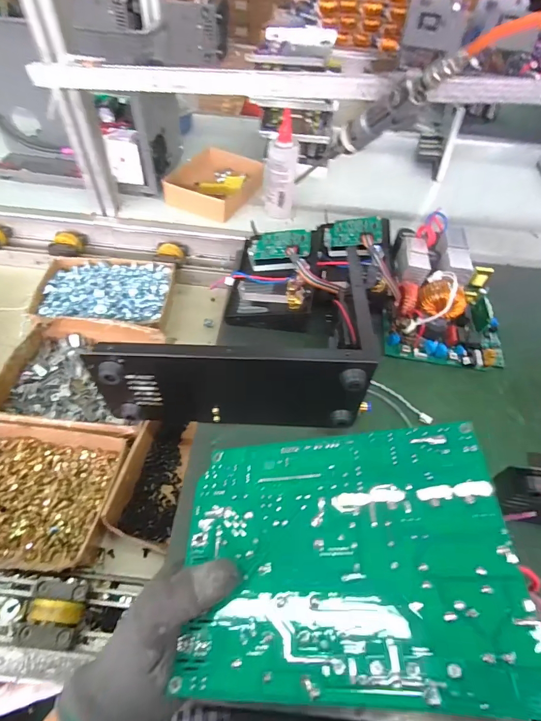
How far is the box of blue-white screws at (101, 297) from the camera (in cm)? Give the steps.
Opposite edges: (38, 285), (170, 296)
Real span across the view ≈ 23.0 cm
Span in pixels = sqrt((170 - 38)^2 + (296 - 285)^2) = 132 px
Focal length ≈ 380 px
Depth = focal length * real span / span in pixels = 380 * 23.0 / 132 = 66.2 cm
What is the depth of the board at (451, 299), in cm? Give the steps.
Opposite edges: (441, 212), (441, 364)
Real span across the view ≈ 22.8 cm
Span in pixels = 364 - 212 = 152 px
Depth = focal length * real span / span in pixels = 380 * 22.8 / 152 = 57.0 cm
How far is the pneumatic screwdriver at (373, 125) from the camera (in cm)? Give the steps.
Opposite edges: (297, 184), (464, 50)
Real span across the view ≈ 29.9 cm
Span in pixels = sqrt((464 - 297)^2 + (184 - 50)^2) = 214 px
Depth = focal length * real span / span in pixels = 380 * 29.9 / 214 = 53.1 cm
